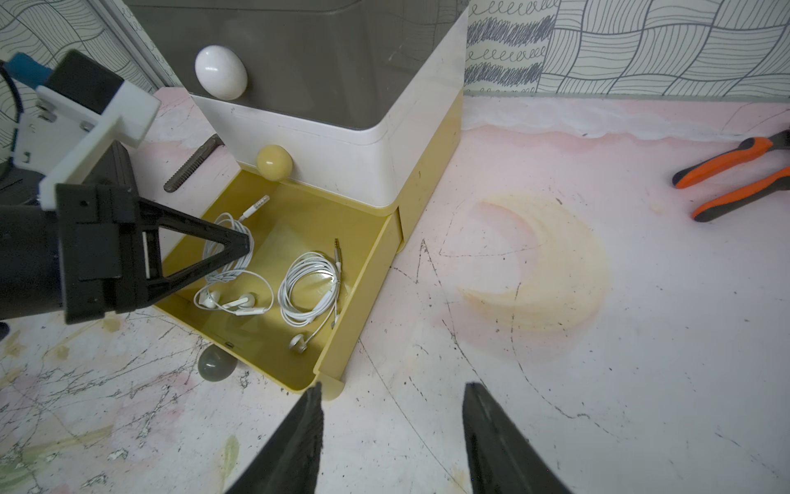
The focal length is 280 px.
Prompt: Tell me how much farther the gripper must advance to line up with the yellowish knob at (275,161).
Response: Roughly 166 mm.

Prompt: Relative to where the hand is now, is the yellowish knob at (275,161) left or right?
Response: Left.

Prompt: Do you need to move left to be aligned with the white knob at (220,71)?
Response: Yes.

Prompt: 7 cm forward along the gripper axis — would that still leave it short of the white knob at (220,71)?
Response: Yes.

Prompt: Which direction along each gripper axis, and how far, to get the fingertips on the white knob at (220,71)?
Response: Left: 107 mm, then up: 99 mm, then forward: 132 mm.

